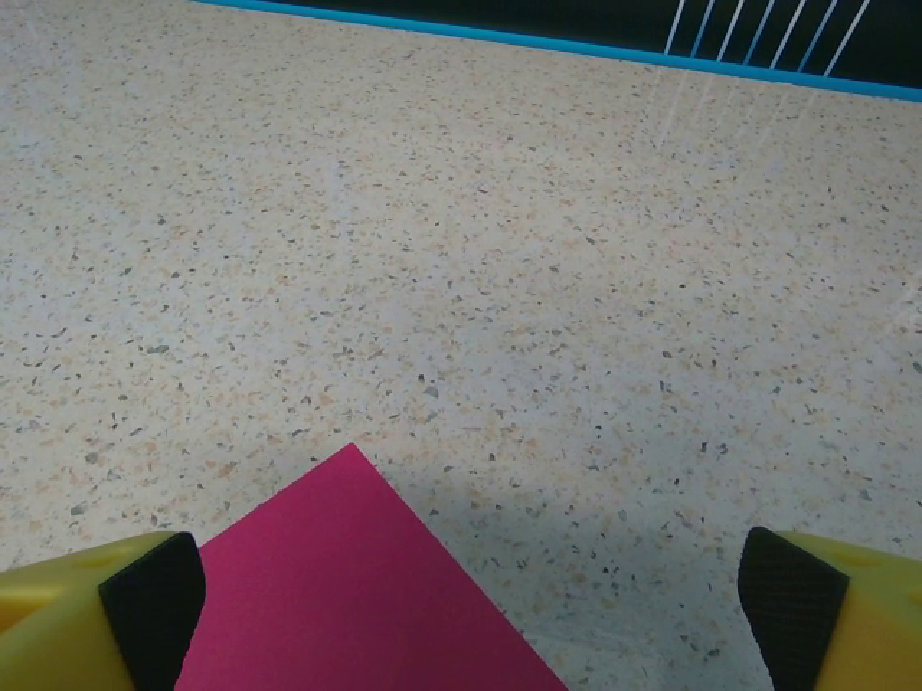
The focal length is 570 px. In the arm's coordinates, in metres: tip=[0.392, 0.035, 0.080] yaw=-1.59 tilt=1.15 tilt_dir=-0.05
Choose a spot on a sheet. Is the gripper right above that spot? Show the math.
Sheet: at (360, 598)
Where the gripper would land: (454, 653)
Error right in the picture ~ -0.025 m
Error up in the picture ~ 0.014 m
Picture right, in the arm's axes = (cos(yaw), sin(yaw)) = (cos(-1.59), sin(-1.59)) = (-0.019, -1.000)
Picture up, in the arm's axes = (-sin(yaw), cos(yaw)) = (1.000, -0.019)
Move = error right * picture right + error up * picture up = -0.025 * (-0.019, -1.000) + 0.014 * (1.000, -0.019) = (0.014, 0.025) m
Goal = tip + move = (0.392, 0.035) + (0.014, 0.025) = (0.406, 0.060) m
Length of the move = sqrt(0.014**2 + 0.025**2) = 0.029 m
Lined up (within 0.02 m)? 0.029 >= 0.02, so no
